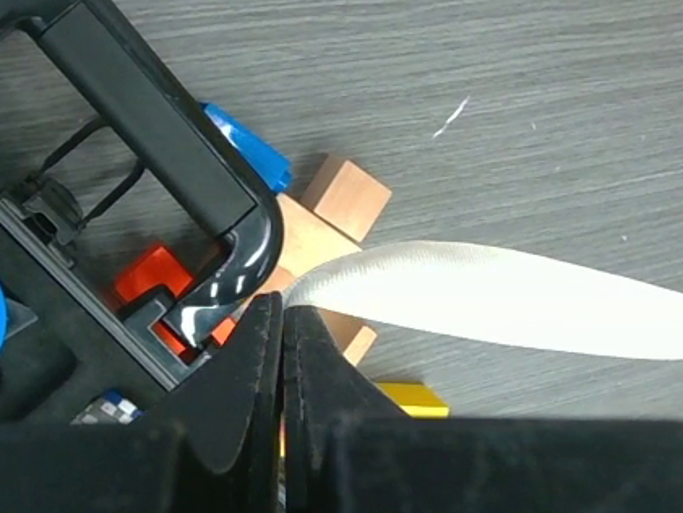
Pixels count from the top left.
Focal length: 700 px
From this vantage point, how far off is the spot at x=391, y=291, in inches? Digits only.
6.2
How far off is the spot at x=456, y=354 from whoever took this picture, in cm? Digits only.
34.2
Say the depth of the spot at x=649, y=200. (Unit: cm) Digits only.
35.8
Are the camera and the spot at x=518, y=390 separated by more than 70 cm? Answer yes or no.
No.
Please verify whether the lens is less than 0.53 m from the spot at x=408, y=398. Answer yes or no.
Yes.
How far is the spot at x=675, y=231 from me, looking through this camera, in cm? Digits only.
36.7
